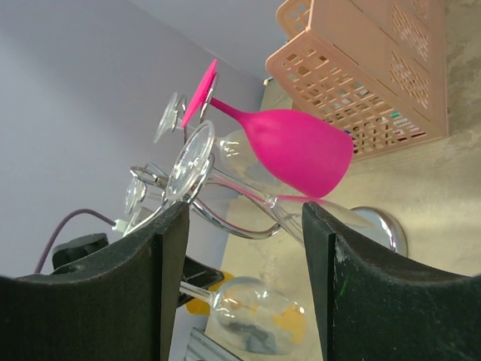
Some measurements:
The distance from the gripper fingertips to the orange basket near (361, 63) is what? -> The straight-line distance between the gripper tips and the orange basket near (361, 63) is 28.6 centimetres.
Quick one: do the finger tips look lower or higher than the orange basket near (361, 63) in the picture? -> In the picture, the finger tips appear lower than the orange basket near (361, 63).
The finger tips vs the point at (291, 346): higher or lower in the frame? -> The finger tips are higher in the frame.
